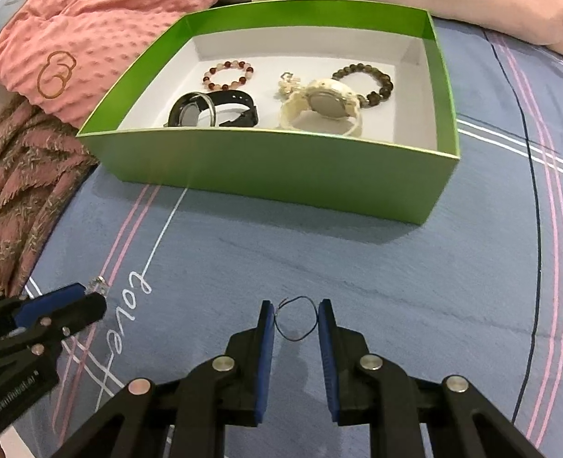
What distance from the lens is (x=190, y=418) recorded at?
0.06m

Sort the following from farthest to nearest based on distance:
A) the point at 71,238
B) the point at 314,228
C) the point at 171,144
the point at 71,238, the point at 314,228, the point at 171,144

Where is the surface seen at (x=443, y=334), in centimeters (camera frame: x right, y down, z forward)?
(9.9, 6.5, 14.5)

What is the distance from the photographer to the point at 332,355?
0.274 feet

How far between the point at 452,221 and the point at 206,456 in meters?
0.20

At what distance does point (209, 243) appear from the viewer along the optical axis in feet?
0.66

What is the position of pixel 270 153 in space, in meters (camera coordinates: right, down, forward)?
(-0.006, -0.042, 0.154)

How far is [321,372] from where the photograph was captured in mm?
151

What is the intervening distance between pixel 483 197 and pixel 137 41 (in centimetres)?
41.4

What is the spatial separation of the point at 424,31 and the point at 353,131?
0.506ft

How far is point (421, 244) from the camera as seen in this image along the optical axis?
0.17m

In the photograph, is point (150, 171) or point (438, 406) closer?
point (438, 406)

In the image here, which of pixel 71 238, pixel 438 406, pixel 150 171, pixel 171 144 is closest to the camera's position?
pixel 438 406

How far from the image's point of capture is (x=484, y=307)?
0.14m

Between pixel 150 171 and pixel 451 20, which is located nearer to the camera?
pixel 150 171

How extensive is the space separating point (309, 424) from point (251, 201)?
6.25 inches

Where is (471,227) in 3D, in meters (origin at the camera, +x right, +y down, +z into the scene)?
(0.136, -0.002, 0.170)

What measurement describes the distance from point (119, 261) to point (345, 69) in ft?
0.91

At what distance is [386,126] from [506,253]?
0.14m

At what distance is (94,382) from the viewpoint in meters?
0.17

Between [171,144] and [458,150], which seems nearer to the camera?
[458,150]

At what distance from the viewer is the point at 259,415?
0.215ft

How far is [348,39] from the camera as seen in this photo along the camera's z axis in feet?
0.82
